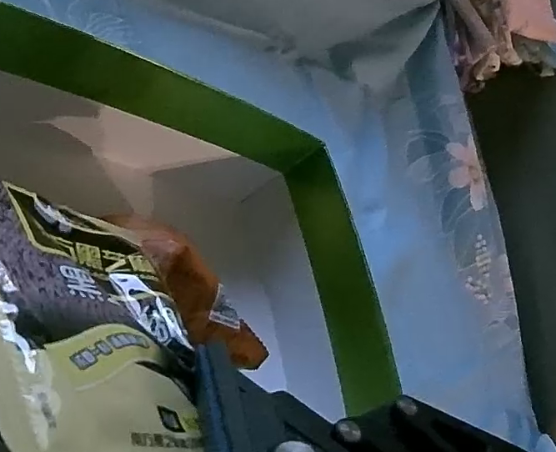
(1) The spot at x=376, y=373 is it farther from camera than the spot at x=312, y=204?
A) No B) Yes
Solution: A) No
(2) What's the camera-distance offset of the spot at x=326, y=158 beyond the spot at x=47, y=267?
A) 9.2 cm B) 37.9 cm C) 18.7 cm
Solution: C) 18.7 cm
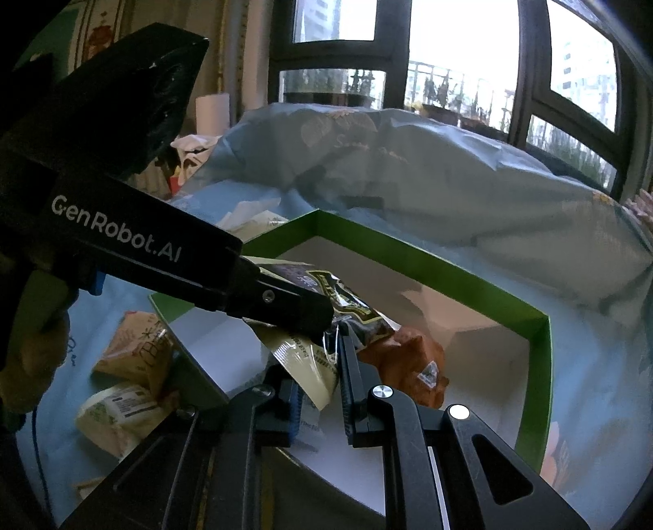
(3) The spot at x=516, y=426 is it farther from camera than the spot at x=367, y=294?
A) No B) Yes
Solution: A) No
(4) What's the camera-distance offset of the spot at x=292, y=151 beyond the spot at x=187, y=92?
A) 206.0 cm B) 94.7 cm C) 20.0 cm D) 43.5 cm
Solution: D) 43.5 cm
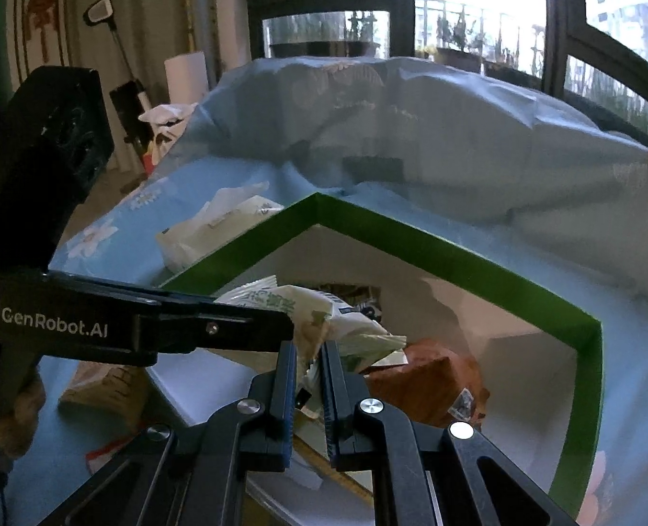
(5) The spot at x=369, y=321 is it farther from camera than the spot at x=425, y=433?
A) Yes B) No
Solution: A) Yes
